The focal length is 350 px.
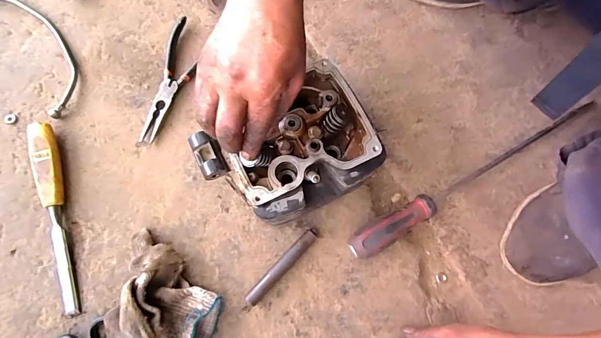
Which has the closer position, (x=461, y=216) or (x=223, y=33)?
(x=223, y=33)

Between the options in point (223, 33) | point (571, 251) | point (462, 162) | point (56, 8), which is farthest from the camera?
point (56, 8)

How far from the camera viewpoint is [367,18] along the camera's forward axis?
52.3 cm

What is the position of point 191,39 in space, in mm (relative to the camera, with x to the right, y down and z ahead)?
(-159, -188, 508)

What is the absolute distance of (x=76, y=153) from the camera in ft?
1.519

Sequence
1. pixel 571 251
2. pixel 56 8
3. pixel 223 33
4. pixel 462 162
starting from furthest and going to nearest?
pixel 56 8 → pixel 462 162 → pixel 571 251 → pixel 223 33

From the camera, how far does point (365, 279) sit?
0.424 m

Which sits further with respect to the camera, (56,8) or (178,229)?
(56,8)

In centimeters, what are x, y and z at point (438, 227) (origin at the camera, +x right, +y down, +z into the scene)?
(17.7, 7.5, 44.8)

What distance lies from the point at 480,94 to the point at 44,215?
1.992ft

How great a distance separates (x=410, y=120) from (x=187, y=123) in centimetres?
30.7

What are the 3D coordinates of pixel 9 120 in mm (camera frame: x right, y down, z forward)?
(-396, -66, 474)

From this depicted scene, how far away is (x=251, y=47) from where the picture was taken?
0.285 m

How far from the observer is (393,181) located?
46.8cm

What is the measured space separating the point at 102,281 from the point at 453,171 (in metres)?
0.466

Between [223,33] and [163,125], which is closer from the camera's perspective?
[223,33]

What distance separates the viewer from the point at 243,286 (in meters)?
0.421

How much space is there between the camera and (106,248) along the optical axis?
0.431 meters

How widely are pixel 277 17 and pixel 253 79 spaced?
0.058 meters

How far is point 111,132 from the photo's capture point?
1.544 feet

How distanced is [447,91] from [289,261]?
1.063 feet

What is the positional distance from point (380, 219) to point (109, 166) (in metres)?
0.357

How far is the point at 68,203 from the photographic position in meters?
0.442
